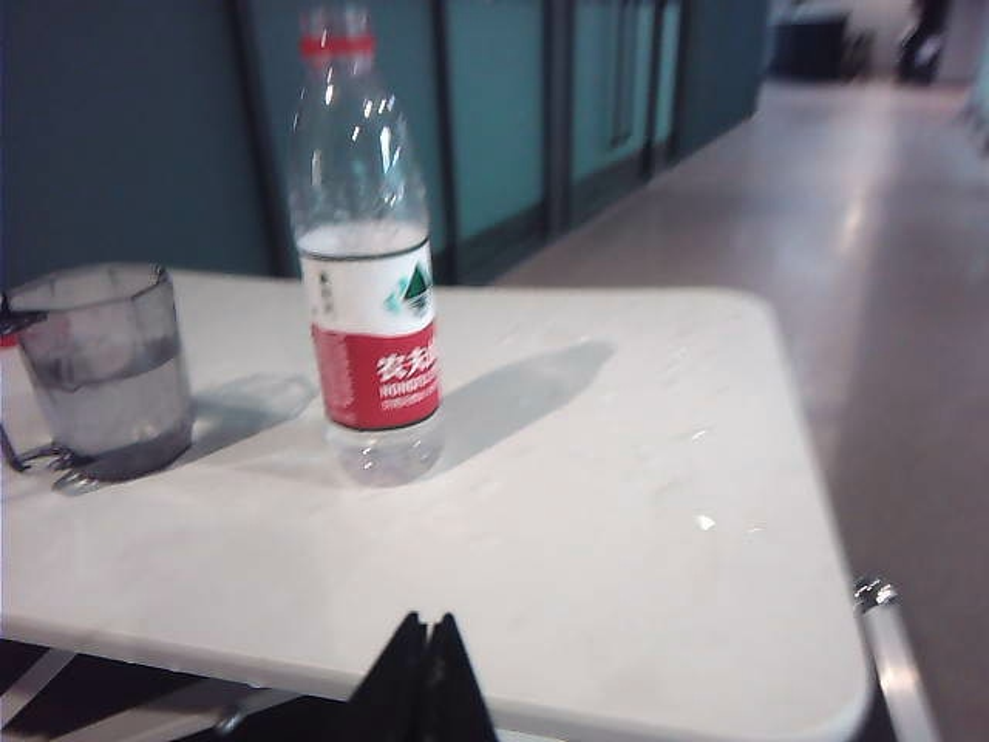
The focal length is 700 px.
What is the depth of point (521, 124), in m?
3.29
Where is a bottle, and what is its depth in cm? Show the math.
Pixel: (359, 212)
Edges: (299, 255), (429, 236)
Span in pixels = sqrt((429 - 299)^2 + (255 - 236)^2) = 131 px
True span: about 6.1 cm
Depth = focal length * true span / span in pixels = 700 * 6.1 / 131 = 32.6 cm
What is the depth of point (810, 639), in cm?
27.1
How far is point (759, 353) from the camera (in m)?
0.51
